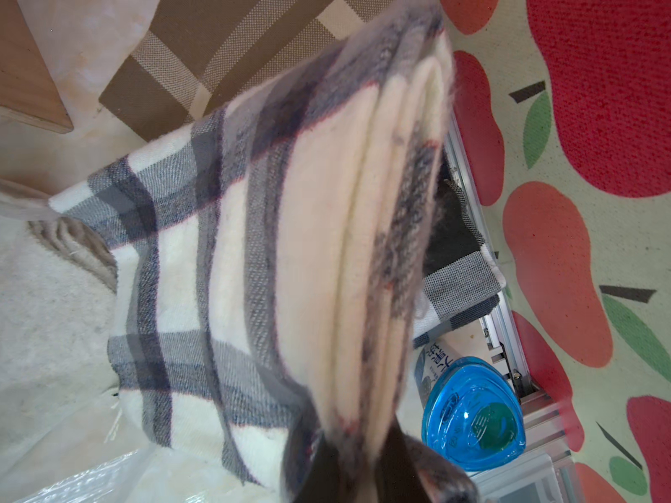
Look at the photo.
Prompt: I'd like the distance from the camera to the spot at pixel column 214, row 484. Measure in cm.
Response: 37

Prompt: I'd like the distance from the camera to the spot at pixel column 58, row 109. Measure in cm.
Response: 32

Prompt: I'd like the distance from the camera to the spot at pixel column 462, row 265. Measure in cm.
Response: 31

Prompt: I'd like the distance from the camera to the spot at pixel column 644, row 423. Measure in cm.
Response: 22

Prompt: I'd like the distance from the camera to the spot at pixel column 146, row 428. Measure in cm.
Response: 24

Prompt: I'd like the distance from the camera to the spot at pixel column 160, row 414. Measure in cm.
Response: 23

